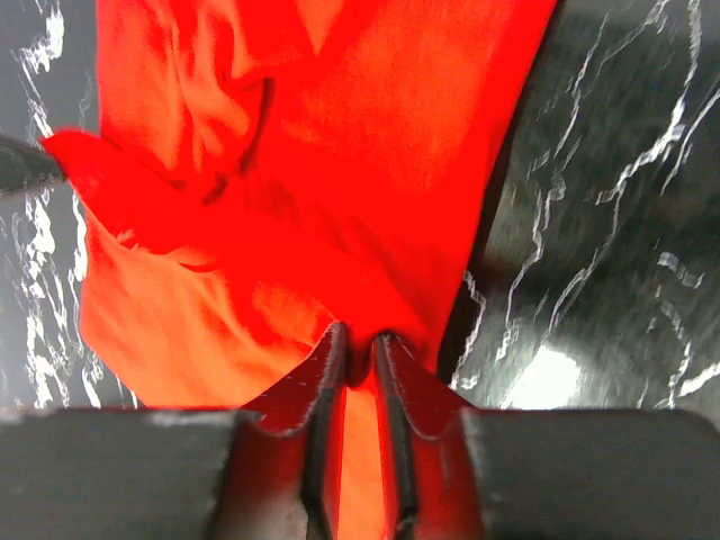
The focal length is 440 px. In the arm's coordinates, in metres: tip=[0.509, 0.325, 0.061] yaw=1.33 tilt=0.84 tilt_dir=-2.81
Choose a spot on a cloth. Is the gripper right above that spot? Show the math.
Cloth: at (325, 169)
Spot straight below the gripper: (359, 332)
Error right in the image: about -0.035 m
Error up in the image: about 0.055 m
Image right, in the arm's axes = (cos(yaw), sin(yaw)) = (cos(1.33), sin(1.33)) = (0.238, 0.971)
Image up, in the arm's axes = (-sin(yaw), cos(yaw)) = (-0.971, 0.238)
Move = error right * image right + error up * image up = -0.035 * (0.238, 0.971) + 0.055 * (-0.971, 0.238) = (-0.062, -0.021) m
Target = tip + move = (0.509, 0.325) + (-0.062, -0.021) = (0.447, 0.304) m
Length of the move = sqrt((-0.062)^2 + (-0.021)^2) = 0.065 m
Lined up (within 0.02 m)? 0.065 >= 0.02, so no
